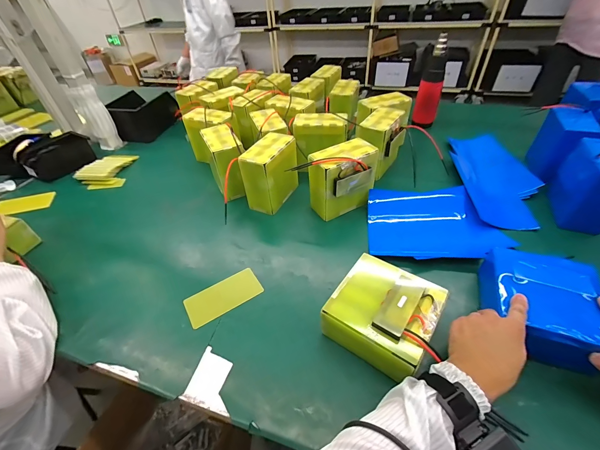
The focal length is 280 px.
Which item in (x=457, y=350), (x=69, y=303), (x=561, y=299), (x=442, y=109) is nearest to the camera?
(x=457, y=350)

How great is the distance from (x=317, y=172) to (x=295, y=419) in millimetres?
438

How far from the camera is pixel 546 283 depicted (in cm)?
41.5

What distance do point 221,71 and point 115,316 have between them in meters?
1.007

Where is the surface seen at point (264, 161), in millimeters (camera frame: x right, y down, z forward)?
(-76, -135, 597)

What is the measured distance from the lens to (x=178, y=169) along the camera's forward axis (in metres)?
0.868

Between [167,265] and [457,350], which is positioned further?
[167,265]

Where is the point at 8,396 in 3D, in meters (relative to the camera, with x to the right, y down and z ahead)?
(-0.419, 0.246, 0.403)

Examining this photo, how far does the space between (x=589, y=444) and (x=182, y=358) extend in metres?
0.550

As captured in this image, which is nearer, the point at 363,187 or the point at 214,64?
the point at 363,187

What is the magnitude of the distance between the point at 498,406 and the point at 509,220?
0.396 meters

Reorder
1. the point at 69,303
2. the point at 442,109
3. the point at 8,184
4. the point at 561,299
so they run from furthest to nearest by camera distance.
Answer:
the point at 442,109, the point at 8,184, the point at 69,303, the point at 561,299

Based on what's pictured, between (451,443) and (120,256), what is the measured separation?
26.03 inches

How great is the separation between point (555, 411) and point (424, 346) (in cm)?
18.7

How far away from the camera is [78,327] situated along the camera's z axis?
1.614ft

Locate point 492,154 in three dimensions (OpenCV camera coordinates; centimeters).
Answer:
(52.8, -19.5, 76.9)

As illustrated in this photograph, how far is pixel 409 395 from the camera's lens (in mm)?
318

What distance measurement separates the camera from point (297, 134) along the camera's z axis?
748 millimetres

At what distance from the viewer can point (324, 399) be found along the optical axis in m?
0.390

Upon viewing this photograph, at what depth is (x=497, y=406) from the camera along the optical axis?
0.366 meters

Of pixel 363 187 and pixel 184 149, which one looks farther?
pixel 184 149

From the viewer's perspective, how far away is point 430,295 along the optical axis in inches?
16.45

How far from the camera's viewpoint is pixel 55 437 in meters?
0.627
